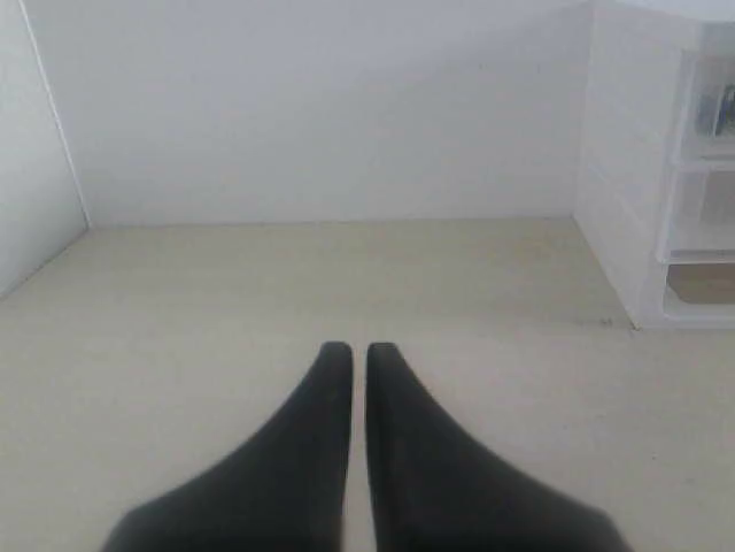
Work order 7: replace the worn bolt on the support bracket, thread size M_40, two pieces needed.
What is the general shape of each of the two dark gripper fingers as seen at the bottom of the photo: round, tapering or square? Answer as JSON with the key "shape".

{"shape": "tapering"}

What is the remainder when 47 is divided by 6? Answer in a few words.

5

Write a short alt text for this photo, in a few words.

Dark gripper fingers over an empty pale surface

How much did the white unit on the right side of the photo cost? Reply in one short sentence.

The photo doesn't show what the white unit cost, so I can't tell.

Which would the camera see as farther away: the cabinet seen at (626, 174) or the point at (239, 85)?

point at (239, 85)

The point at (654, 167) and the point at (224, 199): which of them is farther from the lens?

point at (224, 199)

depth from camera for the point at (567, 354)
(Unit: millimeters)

428

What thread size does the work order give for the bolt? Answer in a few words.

M_40

